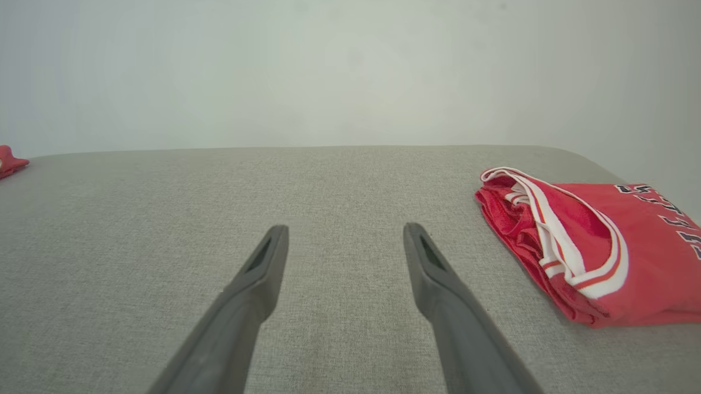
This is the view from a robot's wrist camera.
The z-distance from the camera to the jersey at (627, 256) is 184 mm.
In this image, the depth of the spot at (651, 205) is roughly 240 mm.
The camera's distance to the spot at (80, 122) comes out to 655 mm.
